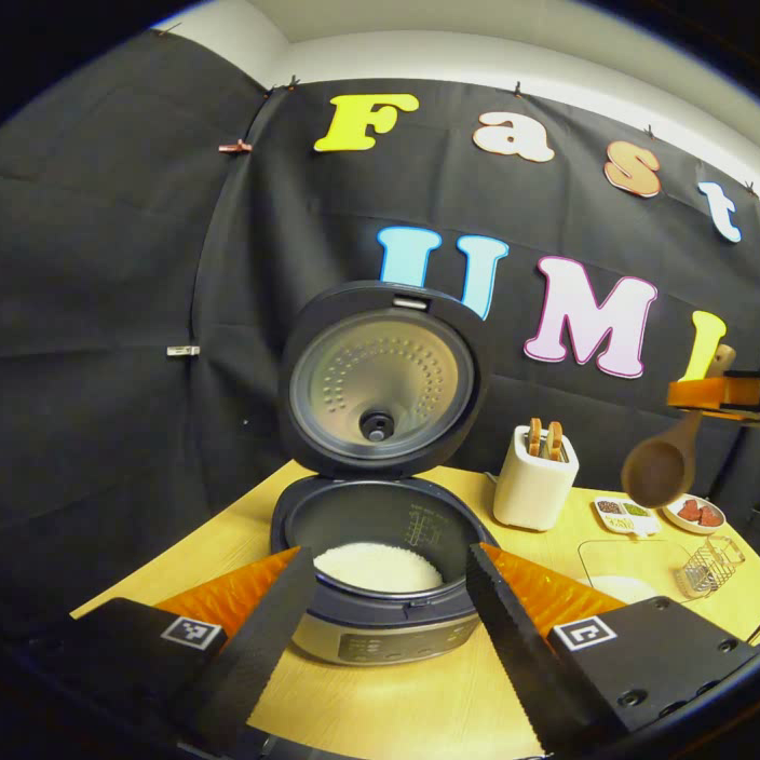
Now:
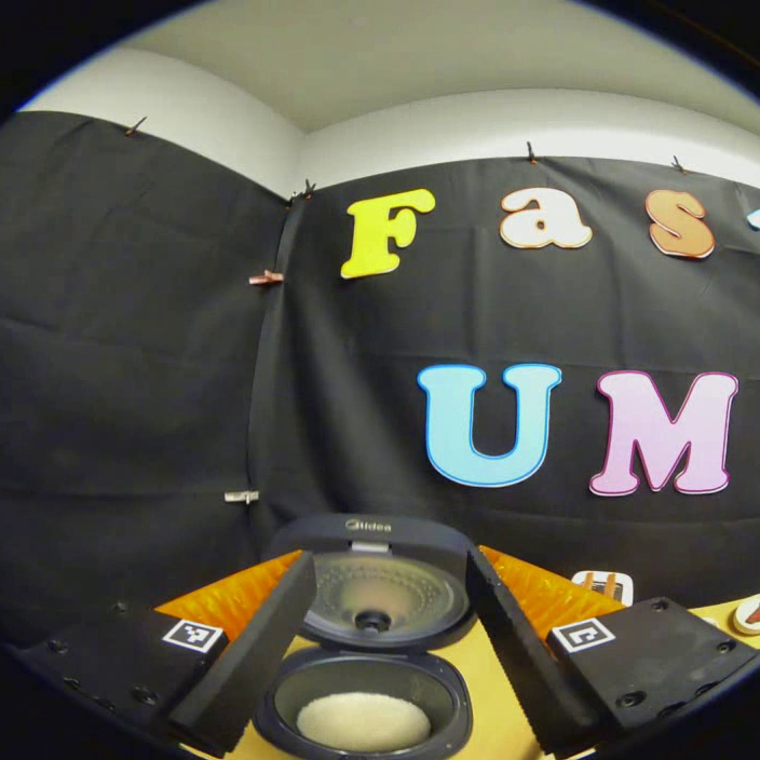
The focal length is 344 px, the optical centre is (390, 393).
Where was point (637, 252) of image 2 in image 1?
[589, 177]
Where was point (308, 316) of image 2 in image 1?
[272, 180]
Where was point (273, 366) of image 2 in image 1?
[229, 225]
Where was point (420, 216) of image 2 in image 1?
[402, 113]
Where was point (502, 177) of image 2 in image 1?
[485, 100]
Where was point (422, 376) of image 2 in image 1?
[382, 234]
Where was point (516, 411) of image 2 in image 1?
[465, 274]
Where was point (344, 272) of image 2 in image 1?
[318, 146]
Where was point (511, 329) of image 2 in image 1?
[469, 209]
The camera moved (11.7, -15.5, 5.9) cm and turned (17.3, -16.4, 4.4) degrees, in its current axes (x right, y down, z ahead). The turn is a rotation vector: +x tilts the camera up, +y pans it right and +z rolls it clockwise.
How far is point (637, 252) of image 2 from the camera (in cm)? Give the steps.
In image 1: (589, 177)
Lens distortion: too large to triangulate
Estimated depth ≈ 61.4 cm
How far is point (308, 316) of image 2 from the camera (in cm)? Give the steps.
In image 1: (272, 180)
Lens distortion: too large to triangulate
Estimated depth ≈ 98.1 cm
